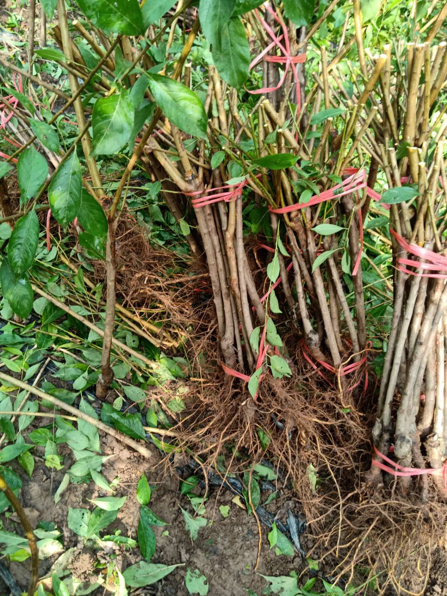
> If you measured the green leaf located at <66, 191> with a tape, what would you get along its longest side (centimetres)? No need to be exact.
10
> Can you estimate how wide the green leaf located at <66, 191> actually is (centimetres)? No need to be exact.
4
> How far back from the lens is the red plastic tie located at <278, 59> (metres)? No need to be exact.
1.07
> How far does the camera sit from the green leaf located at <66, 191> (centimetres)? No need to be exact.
80
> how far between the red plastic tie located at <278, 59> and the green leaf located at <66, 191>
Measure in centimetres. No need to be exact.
49
